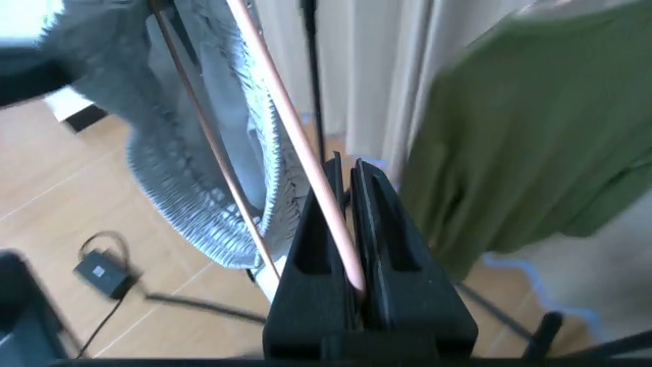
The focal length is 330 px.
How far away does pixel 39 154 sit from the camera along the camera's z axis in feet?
5.08

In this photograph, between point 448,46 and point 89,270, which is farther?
point 89,270

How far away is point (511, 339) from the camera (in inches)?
36.86

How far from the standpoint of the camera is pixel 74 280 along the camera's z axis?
1191 millimetres

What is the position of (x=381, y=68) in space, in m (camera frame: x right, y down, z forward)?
(0.158, -0.311, 0.905)

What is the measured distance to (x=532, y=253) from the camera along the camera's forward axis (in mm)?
1024

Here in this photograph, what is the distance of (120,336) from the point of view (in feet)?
3.50

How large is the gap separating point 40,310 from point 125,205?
42.00 inches

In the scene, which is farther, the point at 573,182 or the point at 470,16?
the point at 470,16

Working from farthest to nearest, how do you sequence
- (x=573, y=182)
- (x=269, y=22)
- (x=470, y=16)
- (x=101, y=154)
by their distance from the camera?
(x=101, y=154) > (x=269, y=22) > (x=470, y=16) > (x=573, y=182)

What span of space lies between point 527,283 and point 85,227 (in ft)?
5.27

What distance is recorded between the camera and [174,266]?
3.851 ft

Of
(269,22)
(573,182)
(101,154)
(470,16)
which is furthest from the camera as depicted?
(101,154)

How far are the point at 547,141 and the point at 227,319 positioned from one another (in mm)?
1004

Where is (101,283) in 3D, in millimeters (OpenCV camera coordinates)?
(-760, 346, 1119)

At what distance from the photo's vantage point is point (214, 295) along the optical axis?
110.3 centimetres

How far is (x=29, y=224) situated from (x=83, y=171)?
28.8cm

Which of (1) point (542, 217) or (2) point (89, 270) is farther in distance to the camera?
(2) point (89, 270)

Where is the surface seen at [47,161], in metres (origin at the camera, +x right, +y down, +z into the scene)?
(-1.284, -0.098, 1.519)

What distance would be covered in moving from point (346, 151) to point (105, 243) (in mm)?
996

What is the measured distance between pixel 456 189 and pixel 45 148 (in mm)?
1893

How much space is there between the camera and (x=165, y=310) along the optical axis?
109.6 cm

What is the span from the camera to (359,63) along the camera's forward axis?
89.1 cm
